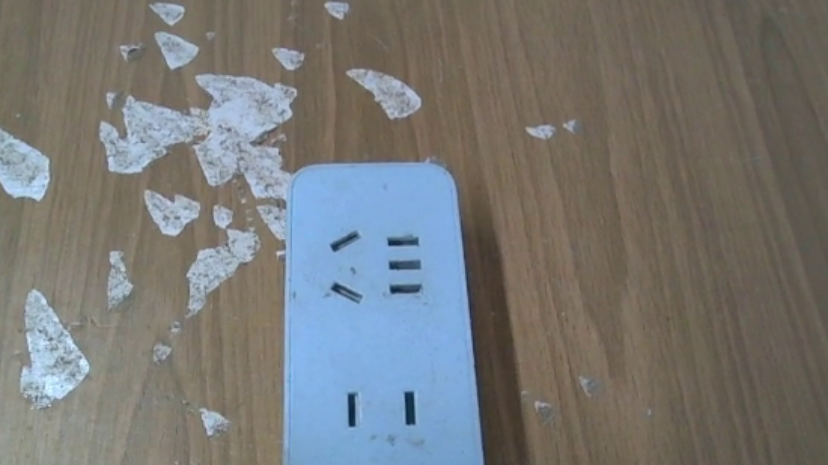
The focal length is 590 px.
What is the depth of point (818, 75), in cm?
20.3
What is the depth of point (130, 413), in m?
0.156
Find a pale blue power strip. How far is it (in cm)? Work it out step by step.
Pixel: (381, 379)
Opposite edges: (285, 334), (471, 329)
Apparent span = sqrt((471 - 285)^2 + (334 - 329)^2) = 186 px
Real span: about 4.3 cm
Distance = focal length * real span / apparent span = 590 * 4.3 / 186 = 13.6 cm
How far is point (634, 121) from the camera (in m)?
0.194
